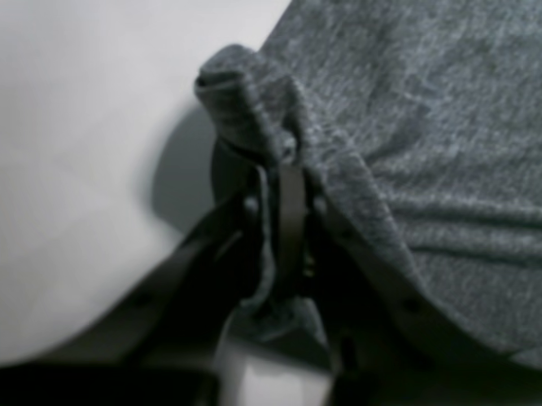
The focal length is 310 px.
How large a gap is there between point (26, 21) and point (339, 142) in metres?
0.138

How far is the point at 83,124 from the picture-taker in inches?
5.05

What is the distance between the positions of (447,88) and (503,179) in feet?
0.194

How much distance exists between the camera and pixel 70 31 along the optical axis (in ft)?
0.423

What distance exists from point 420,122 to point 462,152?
2.9 cm

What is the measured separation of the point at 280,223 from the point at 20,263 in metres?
0.105

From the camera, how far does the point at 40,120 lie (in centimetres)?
12.5

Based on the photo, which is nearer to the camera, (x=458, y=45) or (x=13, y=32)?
(x=13, y=32)

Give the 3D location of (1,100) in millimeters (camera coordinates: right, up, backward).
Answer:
(-106, 41, -121)

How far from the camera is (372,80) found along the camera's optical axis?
15.3cm

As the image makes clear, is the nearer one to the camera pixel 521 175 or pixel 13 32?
pixel 13 32

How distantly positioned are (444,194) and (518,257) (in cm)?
5.9

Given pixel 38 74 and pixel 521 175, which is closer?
pixel 38 74

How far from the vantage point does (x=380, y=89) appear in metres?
0.153

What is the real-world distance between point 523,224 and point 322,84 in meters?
0.135

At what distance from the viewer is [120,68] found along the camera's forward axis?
0.133 metres

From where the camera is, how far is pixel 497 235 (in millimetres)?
161

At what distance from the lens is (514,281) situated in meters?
0.165

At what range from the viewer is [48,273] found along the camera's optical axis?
122 millimetres

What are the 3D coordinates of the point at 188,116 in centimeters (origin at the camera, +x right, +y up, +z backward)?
(-3.7, 3.9, -13.9)

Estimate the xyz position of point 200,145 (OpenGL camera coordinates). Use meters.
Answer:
(-0.032, 0.026, -0.140)
